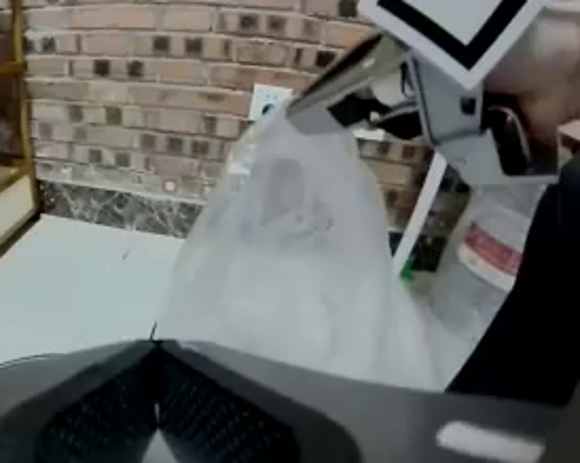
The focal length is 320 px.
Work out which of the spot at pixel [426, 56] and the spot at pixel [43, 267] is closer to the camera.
That would be the spot at pixel [426, 56].

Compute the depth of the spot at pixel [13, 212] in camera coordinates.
The spot at pixel [13, 212] sits about 56.6cm away.

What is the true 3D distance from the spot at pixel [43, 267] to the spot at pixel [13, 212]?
Roughly 16.5cm in a straight line.

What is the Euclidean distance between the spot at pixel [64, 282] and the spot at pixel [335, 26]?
They're about 82.3cm apart.

